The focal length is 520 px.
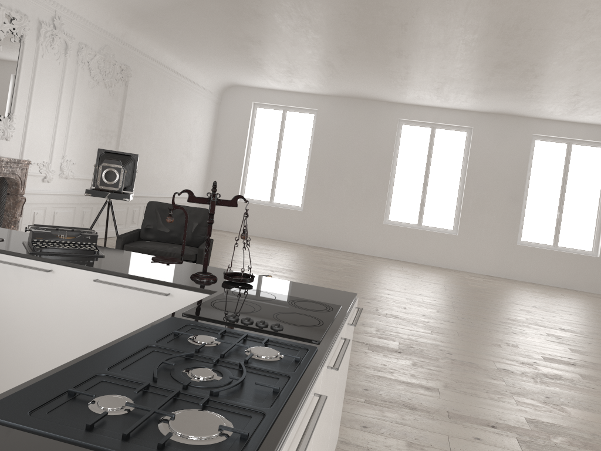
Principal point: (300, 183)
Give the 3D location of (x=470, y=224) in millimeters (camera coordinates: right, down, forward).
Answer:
(4059, 971, 12394)

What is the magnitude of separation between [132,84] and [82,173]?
2.03m

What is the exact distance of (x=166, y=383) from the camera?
1237 millimetres

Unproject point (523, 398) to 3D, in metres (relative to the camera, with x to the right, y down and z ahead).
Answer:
(1.77, 1.70, 4.12)

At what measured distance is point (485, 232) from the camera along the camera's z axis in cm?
1232

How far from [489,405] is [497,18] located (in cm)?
459

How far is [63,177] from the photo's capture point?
791 centimetres

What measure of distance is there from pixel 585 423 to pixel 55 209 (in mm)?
7237

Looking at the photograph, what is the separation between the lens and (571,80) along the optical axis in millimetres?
8605

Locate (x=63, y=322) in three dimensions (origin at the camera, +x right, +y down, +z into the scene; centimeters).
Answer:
(-112, 65, 245)

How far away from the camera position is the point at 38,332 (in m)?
2.48

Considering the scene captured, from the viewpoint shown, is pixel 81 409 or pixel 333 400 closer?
pixel 81 409

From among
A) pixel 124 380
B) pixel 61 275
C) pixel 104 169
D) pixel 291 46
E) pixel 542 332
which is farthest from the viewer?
pixel 291 46

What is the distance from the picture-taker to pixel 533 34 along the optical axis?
266 inches

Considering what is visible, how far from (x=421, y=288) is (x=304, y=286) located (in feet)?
21.7

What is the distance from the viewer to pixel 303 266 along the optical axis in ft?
30.7

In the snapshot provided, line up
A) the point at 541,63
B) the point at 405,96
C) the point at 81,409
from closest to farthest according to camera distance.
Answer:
1. the point at 81,409
2. the point at 541,63
3. the point at 405,96

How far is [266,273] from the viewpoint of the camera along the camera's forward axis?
8.05 m

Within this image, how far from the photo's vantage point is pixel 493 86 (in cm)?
975

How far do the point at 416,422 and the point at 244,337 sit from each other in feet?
7.25

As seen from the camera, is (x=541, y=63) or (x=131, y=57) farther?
(x=131, y=57)

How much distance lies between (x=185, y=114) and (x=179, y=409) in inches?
439

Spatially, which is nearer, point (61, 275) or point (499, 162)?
point (61, 275)
